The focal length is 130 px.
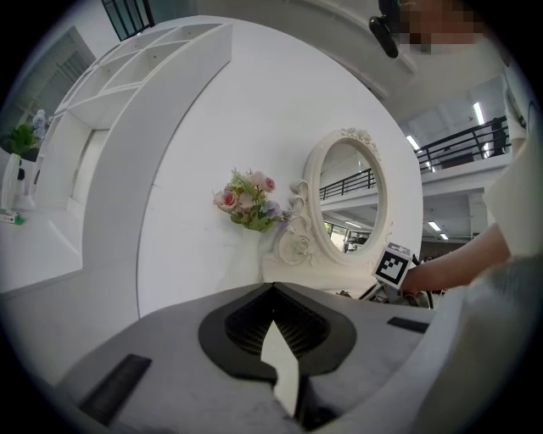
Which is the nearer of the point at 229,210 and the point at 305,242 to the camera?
the point at 229,210

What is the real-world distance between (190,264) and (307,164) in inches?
23.71

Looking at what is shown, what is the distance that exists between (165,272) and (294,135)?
77.4 cm

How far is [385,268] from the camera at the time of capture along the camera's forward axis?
192 millimetres

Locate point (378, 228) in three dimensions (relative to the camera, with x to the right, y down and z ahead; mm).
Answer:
(573, 59, 568)

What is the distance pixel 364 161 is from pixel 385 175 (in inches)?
5.88

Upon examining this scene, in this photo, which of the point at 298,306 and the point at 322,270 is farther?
the point at 322,270

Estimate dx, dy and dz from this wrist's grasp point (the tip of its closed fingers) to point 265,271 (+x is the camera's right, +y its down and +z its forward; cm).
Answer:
(-2.8, 13.4, 31.0)

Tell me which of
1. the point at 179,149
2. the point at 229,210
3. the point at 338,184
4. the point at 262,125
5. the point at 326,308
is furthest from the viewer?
the point at 338,184

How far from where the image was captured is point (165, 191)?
1.290ft

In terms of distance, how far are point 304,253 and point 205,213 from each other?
380mm

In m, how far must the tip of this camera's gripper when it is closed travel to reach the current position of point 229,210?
0.271

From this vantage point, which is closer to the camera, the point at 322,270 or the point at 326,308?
the point at 326,308

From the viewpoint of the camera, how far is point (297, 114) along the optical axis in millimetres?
507

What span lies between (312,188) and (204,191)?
401mm

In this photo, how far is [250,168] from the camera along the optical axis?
18.25 inches

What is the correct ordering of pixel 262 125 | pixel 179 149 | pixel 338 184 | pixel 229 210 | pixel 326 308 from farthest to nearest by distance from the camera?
pixel 338 184 > pixel 262 125 > pixel 179 149 > pixel 229 210 > pixel 326 308

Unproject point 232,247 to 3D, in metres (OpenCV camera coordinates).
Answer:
(-0.141, 0.111, 0.444)

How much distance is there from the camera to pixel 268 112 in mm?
483

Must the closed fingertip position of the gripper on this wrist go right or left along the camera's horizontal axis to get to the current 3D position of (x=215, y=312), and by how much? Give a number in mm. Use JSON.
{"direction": "left", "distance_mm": 40}

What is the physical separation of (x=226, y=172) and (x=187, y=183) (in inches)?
5.98

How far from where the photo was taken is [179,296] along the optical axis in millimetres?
386

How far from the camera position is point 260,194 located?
318 mm

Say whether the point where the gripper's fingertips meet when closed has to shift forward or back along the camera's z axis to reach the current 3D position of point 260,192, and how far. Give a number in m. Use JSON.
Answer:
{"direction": "forward", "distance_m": 0.205}

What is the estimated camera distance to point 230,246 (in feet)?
1.452

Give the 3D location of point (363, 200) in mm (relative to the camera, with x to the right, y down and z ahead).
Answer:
(506, -94, 616)

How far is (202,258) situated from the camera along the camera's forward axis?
41.8 centimetres
